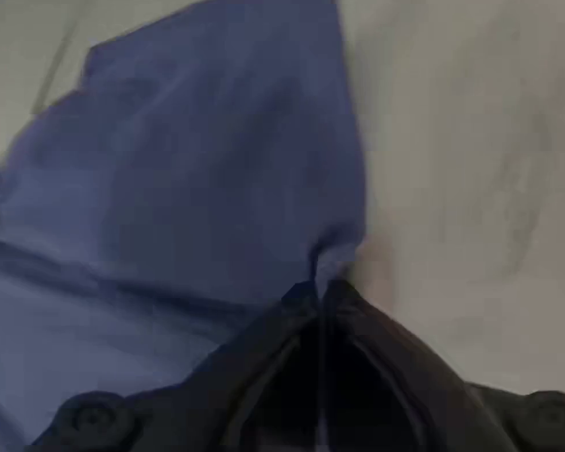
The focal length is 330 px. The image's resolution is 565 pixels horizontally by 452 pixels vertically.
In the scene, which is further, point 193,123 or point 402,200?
point 193,123

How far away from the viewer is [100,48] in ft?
0.575

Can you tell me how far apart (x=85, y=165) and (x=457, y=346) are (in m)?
0.187

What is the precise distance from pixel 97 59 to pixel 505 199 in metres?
0.239

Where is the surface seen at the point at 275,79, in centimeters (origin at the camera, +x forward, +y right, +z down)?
(13.7, -0.4, -6.6)

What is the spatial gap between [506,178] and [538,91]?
4.8cm

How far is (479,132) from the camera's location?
0.112 meters

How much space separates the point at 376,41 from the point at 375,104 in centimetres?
3.5

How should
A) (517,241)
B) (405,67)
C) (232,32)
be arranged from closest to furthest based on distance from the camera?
(517,241), (405,67), (232,32)

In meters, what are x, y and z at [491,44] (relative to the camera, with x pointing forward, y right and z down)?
(0.114, 0.098, -0.081)

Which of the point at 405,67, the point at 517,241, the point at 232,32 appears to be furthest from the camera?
the point at 232,32

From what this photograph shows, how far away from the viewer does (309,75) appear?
0.437 ft

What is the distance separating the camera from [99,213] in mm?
145

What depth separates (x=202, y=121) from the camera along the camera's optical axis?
142 mm

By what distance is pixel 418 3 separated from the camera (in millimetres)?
126

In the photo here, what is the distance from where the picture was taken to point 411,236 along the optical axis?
0.378 ft

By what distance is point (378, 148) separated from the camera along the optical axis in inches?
4.83

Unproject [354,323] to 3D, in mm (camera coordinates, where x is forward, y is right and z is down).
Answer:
(87, 19, 27)

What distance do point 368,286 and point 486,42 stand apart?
0.124 metres

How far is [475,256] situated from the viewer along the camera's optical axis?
10.8 centimetres

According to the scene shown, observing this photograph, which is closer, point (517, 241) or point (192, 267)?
point (517, 241)

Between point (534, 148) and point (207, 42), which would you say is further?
point (207, 42)

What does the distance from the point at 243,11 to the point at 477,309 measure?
0.584ft
